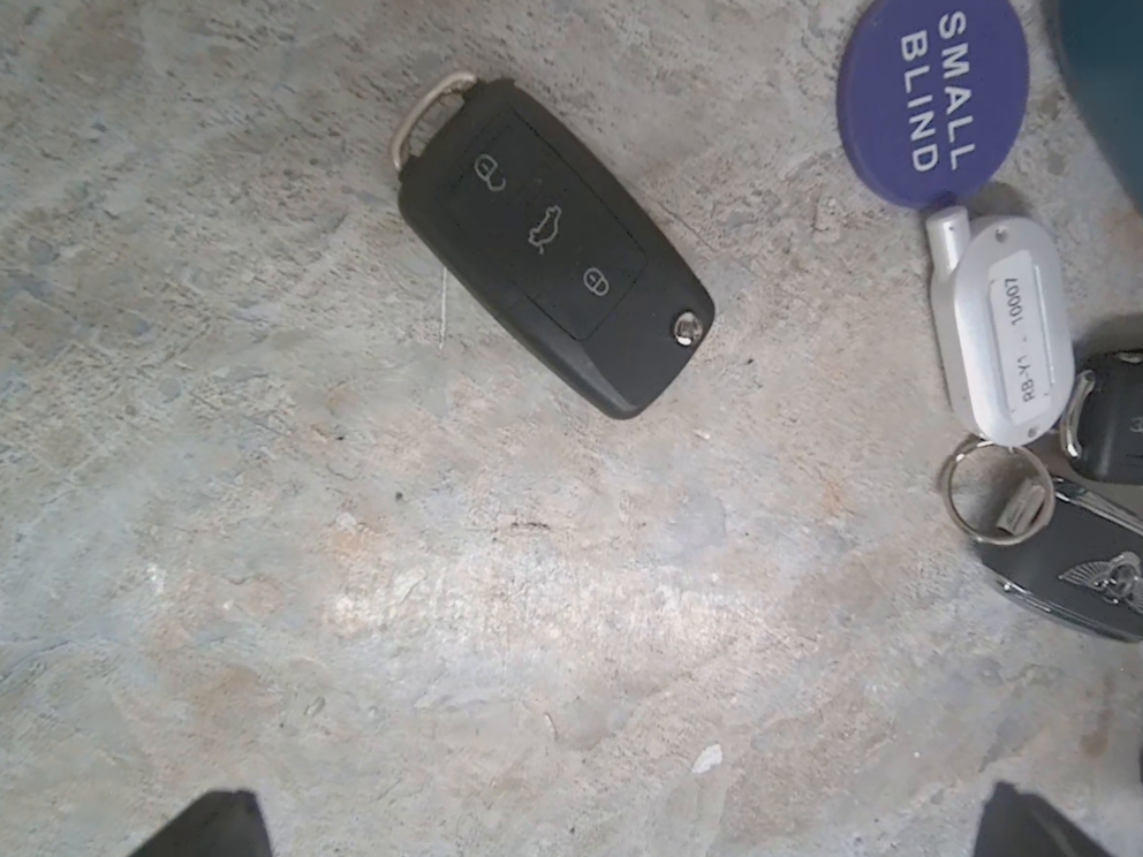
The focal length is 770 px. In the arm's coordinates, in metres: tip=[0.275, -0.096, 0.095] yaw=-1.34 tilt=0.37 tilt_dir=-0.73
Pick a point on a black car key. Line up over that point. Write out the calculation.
Black car key: at (511, 197)
Going straight down, the gripper lands at: (513, 526)
Offset right in the image ≈ 0.000 m
Offset up in the image ≈ 0.068 m
Image right, in the arm's axes = (cos(yaw), sin(yaw)) = (cos(-1.34), sin(-1.34)) = (0.229, -0.973)
Image up, in the arm's axes = (-sin(yaw), cos(yaw)) = (0.973, 0.229)
Move = offset right × image right + offset up × image up = 0.000 × (0.229, -0.973) + 0.068 × (0.973, 0.229) = (0.066, 0.016) m
New position = tip + move = (0.275, -0.096) + (0.066, 0.016) = (0.341, -0.080) m
Distance to move = √(0.066² + 0.016²) = 0.068 m
Lined up before moving (within 0.02 m)? 0.068 ≥ 0.02, so no
